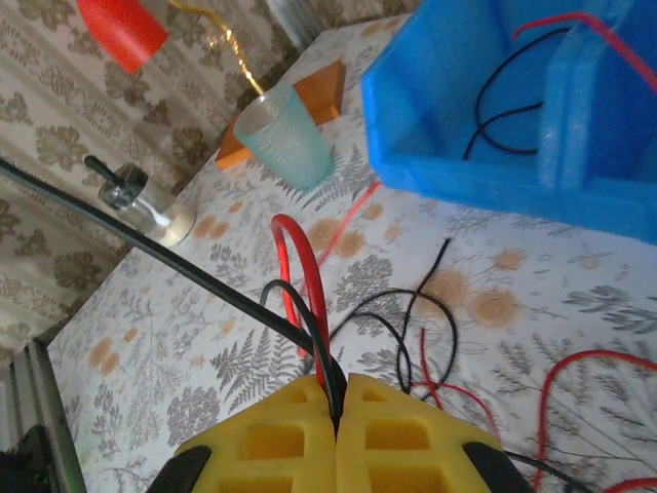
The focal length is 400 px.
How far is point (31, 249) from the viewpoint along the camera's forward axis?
603 millimetres

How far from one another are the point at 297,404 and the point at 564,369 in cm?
20.4

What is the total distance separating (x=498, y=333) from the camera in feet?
0.831

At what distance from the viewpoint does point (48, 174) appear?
0.594 metres

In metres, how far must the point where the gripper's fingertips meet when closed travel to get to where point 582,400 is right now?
0.182

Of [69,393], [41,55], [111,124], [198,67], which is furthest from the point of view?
[198,67]

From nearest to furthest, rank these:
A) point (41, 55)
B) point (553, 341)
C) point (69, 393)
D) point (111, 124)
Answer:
point (553, 341)
point (69, 393)
point (41, 55)
point (111, 124)

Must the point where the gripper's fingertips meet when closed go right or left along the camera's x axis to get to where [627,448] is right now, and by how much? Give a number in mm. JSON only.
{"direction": "right", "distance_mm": 141}

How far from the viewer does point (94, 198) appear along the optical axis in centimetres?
64.2

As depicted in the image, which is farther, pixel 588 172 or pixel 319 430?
pixel 588 172

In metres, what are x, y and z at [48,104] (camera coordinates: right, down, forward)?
(-0.409, -0.205, 0.573)

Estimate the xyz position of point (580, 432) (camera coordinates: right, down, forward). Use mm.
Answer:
(127, 95, 202)

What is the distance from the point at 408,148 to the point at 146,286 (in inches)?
15.38

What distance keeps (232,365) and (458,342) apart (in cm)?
20.4

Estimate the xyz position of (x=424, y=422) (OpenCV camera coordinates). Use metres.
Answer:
(0.016, 0.031, 0.070)

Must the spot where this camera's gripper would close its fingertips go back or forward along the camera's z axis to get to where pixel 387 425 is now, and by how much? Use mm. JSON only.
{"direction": "back", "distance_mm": 22}

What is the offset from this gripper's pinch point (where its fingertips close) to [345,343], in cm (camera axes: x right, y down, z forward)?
(1.0, 4.0, 21.8)

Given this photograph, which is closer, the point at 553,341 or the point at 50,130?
the point at 553,341

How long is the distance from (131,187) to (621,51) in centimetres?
49.0

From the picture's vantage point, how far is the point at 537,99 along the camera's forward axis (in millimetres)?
348

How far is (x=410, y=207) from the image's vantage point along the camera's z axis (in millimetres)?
359

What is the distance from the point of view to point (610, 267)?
241mm

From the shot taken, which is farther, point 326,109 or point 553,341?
point 326,109

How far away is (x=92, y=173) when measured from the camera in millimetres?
631

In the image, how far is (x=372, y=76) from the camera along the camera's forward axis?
30.1cm

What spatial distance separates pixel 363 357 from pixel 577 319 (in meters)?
0.141

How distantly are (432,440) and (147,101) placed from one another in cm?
72.4
